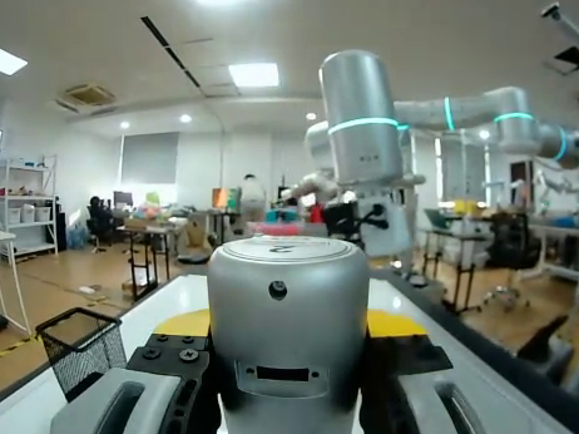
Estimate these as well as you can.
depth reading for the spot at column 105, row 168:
4.7 m
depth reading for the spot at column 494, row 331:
1.5 m
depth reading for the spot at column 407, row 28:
1.9 m
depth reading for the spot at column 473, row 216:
3.7 m
